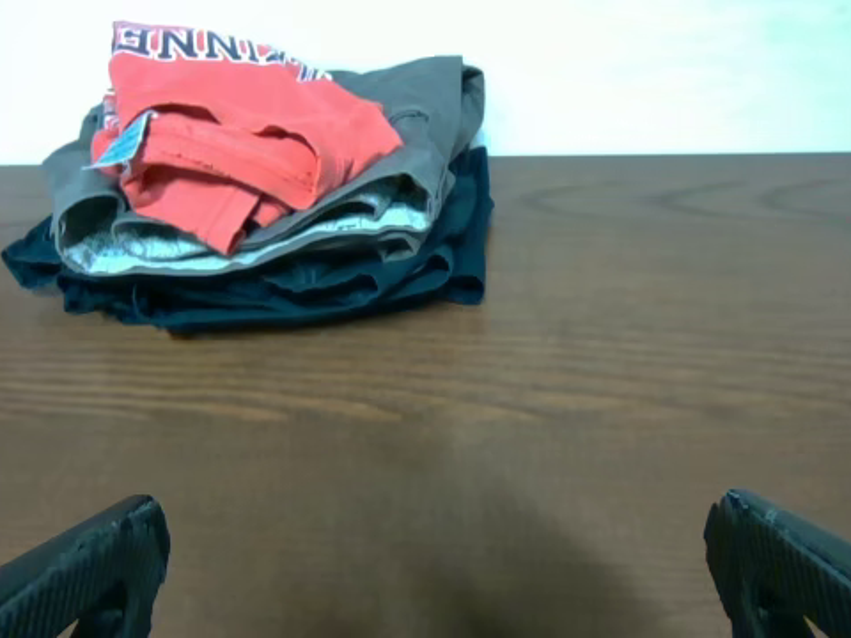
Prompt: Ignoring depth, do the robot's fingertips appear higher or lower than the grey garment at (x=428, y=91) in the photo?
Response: Lower.

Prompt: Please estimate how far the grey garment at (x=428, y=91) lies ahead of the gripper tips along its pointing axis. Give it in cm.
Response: 37.0

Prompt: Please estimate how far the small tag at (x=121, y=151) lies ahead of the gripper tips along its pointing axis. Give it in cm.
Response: 22.6

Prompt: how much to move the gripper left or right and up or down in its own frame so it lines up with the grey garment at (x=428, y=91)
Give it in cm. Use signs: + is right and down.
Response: [-0.8, -3.8]

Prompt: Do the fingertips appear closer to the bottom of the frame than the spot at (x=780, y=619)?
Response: No.

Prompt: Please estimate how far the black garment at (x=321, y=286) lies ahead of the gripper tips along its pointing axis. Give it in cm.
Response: 23.4

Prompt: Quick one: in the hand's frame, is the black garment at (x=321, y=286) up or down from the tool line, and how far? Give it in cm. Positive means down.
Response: 5.6

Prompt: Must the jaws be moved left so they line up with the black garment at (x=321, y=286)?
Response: Yes.

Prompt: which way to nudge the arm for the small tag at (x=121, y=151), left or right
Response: left

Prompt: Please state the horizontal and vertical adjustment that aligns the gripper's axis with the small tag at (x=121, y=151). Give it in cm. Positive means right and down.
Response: [-16.0, -2.1]

